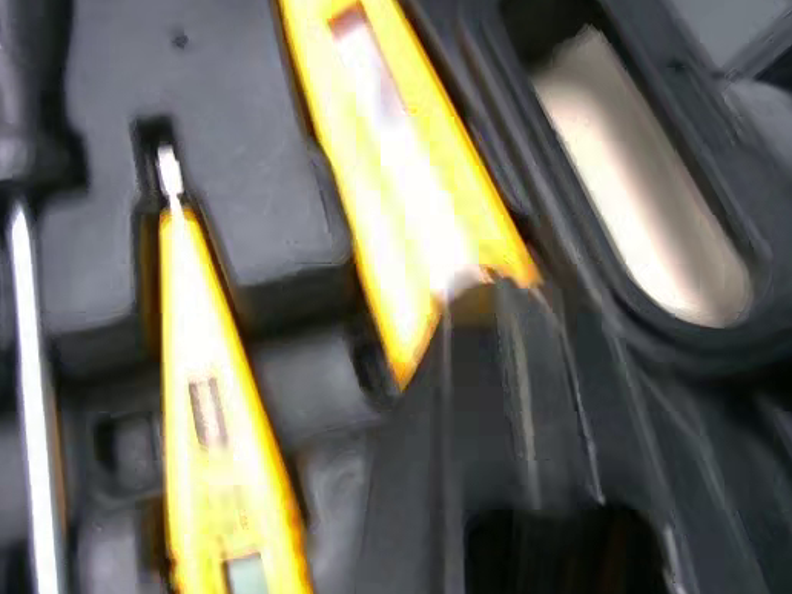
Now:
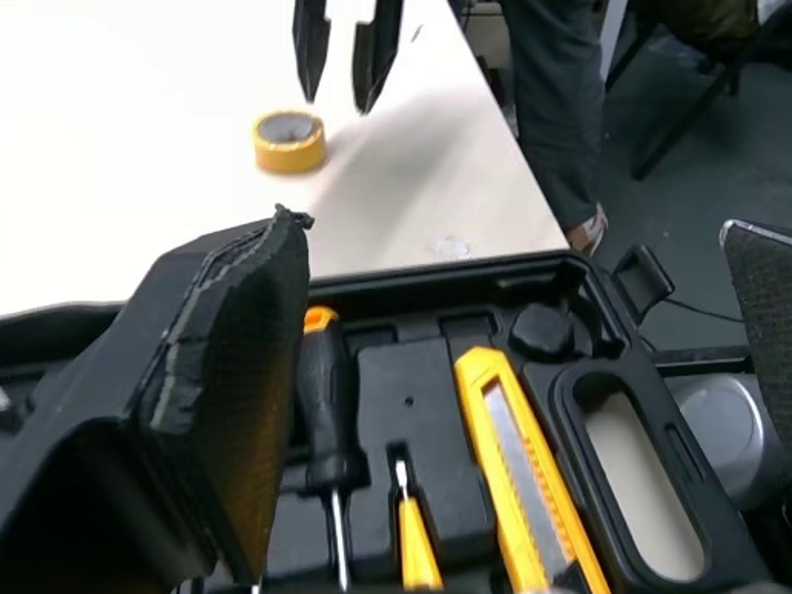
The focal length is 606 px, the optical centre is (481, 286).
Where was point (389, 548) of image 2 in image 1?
[131, 303]
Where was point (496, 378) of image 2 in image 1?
out of view
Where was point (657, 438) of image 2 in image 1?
[656, 88]
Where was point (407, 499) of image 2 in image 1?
[178, 215]
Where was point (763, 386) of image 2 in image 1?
on the gripper
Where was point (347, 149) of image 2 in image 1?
out of view
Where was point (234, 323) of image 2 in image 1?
out of view
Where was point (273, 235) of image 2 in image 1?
out of view
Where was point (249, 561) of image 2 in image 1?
on the gripper
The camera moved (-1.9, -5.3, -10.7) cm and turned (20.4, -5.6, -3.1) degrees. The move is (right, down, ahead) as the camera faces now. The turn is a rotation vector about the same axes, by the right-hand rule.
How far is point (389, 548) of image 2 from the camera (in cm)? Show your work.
In image 1: (131, 303)
Lens distortion: small
With the camera's turn undone = (131, 303) rotated by (-20.4, 5.6, 3.1) degrees = (179, 505)
Parallax in x = 179 - 389 = -210 px
Pixels from centre = 179 - 481 = -302 px
Depth = (focal length · move right - pixels from centre · move ahead) / parallax = (606 · (-1.9) - (-302) · (-10.7)) / (-210) = (-1151.4 - 3231.4) / (-210) = -4382.8 / (-210) = 20.9 cm
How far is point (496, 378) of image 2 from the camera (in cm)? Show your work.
In image 1: out of view, so can't triangulate
Depth ≈ 25.3 cm
